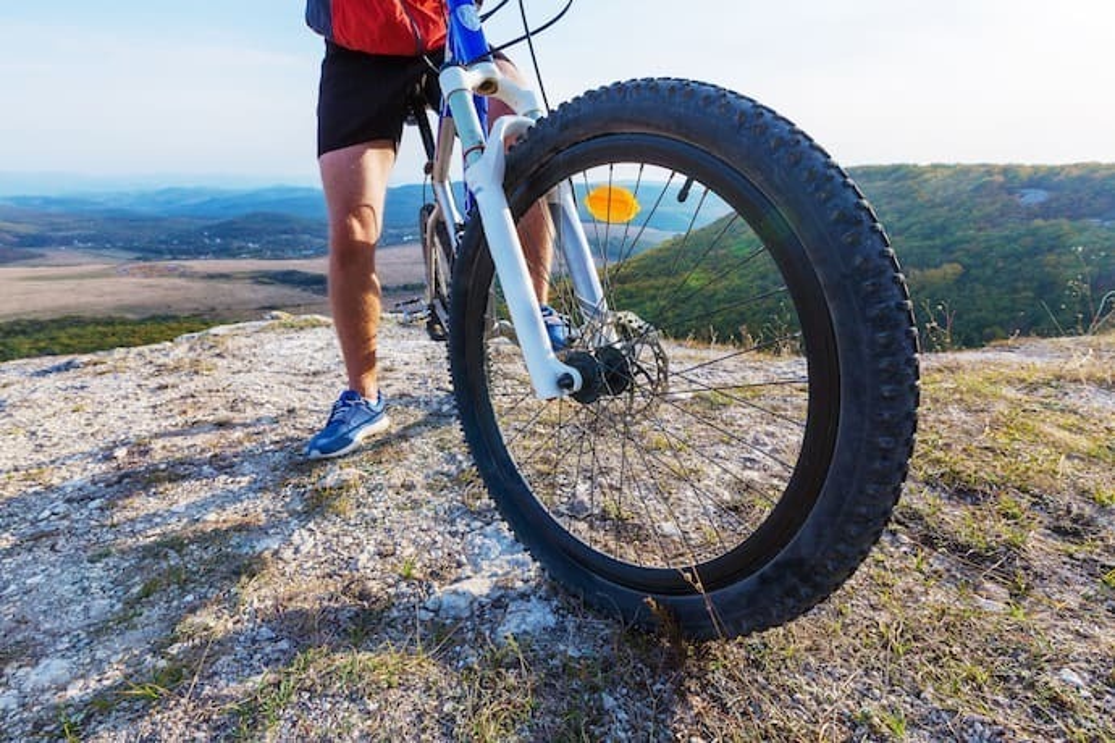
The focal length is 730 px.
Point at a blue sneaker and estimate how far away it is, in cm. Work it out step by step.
Pixel: (348, 425)
Edge pixels: (307, 456), (382, 399)
Size in pixels = √((382 - 307)² + (456 - 399)²) = 94 px
Physical size ≈ 19.0 cm
Distance from the camera = focal length · physical size / size in pixels = 730 · 19.0 / 94 = 147.6 cm
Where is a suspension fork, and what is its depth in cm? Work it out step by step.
Pixel: (504, 223)
Edge pixels: (472, 65), (563, 394)
Size in pixels = √((563 - 472)² + (394 - 65)²) = 341 px
Physical size ≈ 47.8 cm
Distance from the camera = focal length · physical size / size in pixels = 730 · 47.8 / 341 = 102.3 cm
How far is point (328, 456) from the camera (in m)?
1.43
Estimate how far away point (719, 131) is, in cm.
80.5
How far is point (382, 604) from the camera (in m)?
1.00
